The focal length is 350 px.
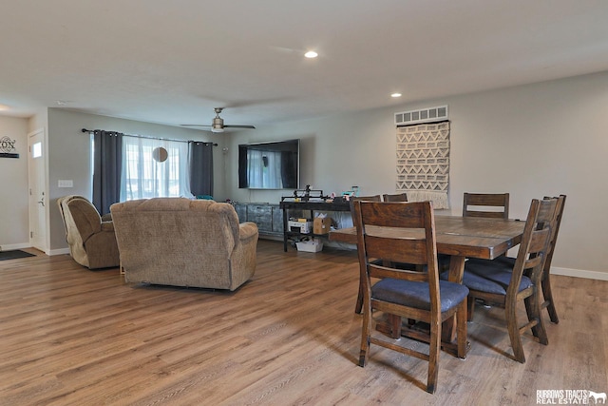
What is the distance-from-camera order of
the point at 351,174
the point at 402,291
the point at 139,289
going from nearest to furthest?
the point at 402,291, the point at 139,289, the point at 351,174

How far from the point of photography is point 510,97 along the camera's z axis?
4.38 meters

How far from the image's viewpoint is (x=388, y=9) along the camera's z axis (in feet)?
7.91

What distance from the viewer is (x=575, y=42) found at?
3.00 meters

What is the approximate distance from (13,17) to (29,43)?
51 cm

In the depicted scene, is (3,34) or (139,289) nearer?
(3,34)

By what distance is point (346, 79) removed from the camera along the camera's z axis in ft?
13.1

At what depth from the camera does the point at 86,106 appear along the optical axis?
17.5 feet

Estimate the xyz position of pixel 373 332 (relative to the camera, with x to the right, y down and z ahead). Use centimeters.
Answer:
(50, 92, 252)

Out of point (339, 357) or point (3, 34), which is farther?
point (3, 34)

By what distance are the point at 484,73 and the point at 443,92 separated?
799mm

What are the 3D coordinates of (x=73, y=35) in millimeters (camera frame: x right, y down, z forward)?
(-1828, -1327, 2807)

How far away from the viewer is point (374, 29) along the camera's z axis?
8.96ft

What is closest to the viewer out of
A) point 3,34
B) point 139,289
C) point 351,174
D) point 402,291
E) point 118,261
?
point 402,291

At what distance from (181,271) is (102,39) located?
84.4 inches

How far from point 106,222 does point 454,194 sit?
4717mm

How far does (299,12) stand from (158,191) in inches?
203

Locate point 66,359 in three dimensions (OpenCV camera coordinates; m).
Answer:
(-1.44, 0.95, 2.14)

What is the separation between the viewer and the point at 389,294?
1.99 m

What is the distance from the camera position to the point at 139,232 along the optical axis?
11.5 feet

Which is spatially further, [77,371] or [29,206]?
[29,206]

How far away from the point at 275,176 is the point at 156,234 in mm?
3426

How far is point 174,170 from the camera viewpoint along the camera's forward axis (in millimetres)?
6957
